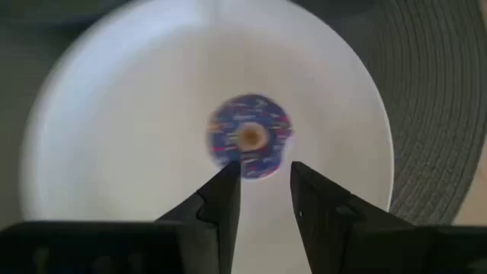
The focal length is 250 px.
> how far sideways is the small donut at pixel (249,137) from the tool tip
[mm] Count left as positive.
+7
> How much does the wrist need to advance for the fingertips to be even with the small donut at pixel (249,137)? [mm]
45
